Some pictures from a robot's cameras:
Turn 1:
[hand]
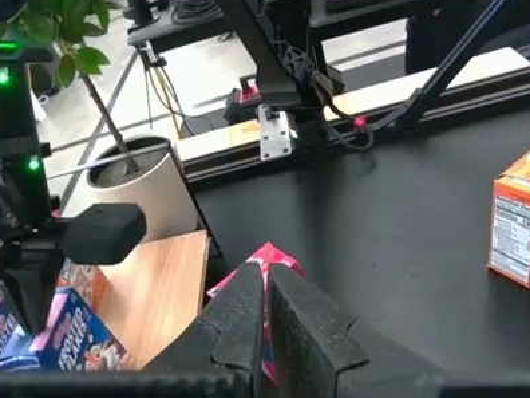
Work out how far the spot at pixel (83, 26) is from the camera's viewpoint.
40.4 centimetres
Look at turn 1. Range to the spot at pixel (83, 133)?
324.0 centimetres
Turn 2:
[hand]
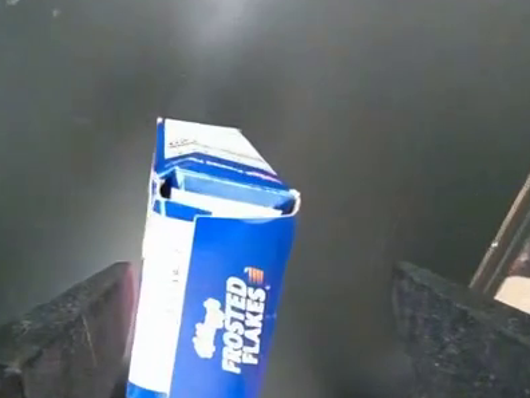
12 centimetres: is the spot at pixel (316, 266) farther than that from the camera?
Yes
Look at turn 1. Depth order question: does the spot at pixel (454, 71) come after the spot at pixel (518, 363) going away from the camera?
Yes
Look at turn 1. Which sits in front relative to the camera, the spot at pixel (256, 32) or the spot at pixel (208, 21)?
The spot at pixel (256, 32)
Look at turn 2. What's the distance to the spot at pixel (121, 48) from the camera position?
20.6 centimetres
